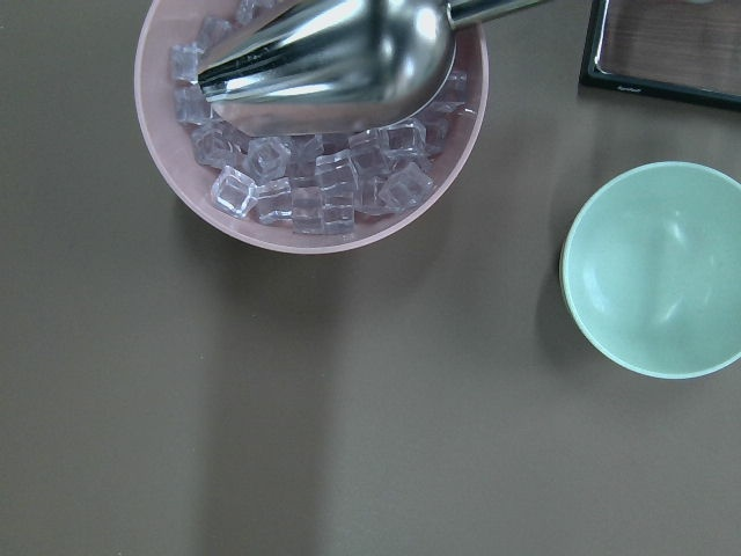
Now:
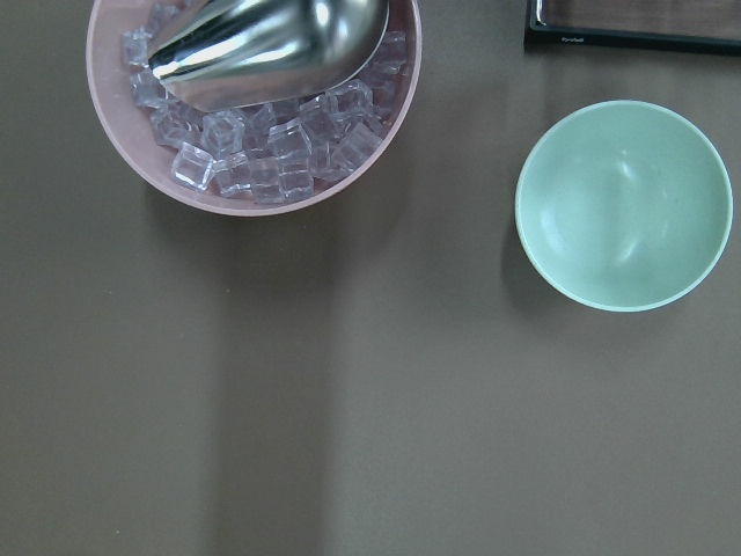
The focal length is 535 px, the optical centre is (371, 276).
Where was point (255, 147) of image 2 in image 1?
[299, 176]
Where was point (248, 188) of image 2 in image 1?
[287, 216]
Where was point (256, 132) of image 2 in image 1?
[301, 160]
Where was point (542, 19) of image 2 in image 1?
[600, 65]
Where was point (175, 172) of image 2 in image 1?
[216, 196]
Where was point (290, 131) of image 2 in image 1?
[338, 164]
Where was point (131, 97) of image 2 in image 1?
[174, 112]
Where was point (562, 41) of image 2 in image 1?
[617, 89]
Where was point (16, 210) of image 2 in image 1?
[38, 211]
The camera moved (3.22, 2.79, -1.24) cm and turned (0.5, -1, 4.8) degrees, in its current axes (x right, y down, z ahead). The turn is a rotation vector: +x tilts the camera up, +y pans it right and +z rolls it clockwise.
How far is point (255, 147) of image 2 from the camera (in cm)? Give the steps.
Match in image 1: (299, 176)
Lens distortion: small
Corrected for the turn = (299, 176) rotated by (-0.5, 1, -4.8) degrees = (301, 187)
Parallax in x = 301 − 255 = 46 px
Pixels from centre = 301 − 371 = -70 px
Depth = (focal length × move right − pixels from centre × move ahead) ÷ parallax = (535 × 3.22 − (-70) × (-1.24)) ÷ 46 = (1722.7 − 86.8) ÷ 46 = 1635.9 ÷ 46 = 35.6 cm
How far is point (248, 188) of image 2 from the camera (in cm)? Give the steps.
Match in image 1: (287, 216)
Lens distortion: small
Corrected for the turn = (287, 216) rotated by (-0.5, 1, -4.8) degrees = (292, 228)
Parallax in x = 292 − 248 = 44 px
Pixels from centre = 292 − 371 = -79 px
Depth = (focal length × move right − pixels from centre × move ahead) ÷ parallax = (535 × 3.22 − (-79) × (-1.24)) ÷ 44 = (1722.7 − 97.96) ÷ 44 = 1624.74 ÷ 44 = 36.9 cm
